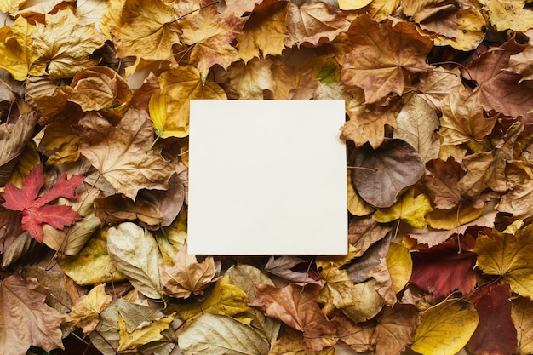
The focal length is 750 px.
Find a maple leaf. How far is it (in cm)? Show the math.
Location: (383, 56)
Endpoints: (341, 77), (423, 37)
Size in pixels = sqrt((423 - 341)^2 + (77 - 37)^2) = 91 px
Real size ≈ 8.7 cm
Distance from the camera = focal length * real size / size in pixels = 750 * 8.7 / 91 = 71.7 cm
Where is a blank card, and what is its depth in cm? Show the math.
Location: (267, 178)
Endpoints: (189, 159), (346, 197)
Size in pixels = sqrt((346 - 189)^2 + (197 - 159)^2) = 162 px
Real size ≈ 15.4 cm
Distance from the camera = focal length * real size / size in pixels = 750 * 15.4 / 162 = 71.3 cm
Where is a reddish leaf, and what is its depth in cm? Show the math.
Location: (445, 267)
Endpoints: (410, 278), (475, 258)
Size in pixels = sqrt((475 - 410)^2 + (278 - 258)^2) = 68 px
Real size ≈ 6.4 cm
Distance from the camera = focal length * real size / size in pixels = 750 * 6.4 / 68 = 70.6 cm
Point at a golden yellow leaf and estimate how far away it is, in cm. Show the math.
Location: (63, 46)
Endpoints: (30, 61), (95, 31)
Size in pixels = sqrt((95 - 30)^2 + (61 - 31)^2) = 72 px
Real size ≈ 7.0 cm
Distance from the camera = focal length * real size / size in pixels = 750 * 7.0 / 72 = 72.9 cm
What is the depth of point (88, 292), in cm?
71.2
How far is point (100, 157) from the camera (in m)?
0.707
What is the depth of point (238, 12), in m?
0.707
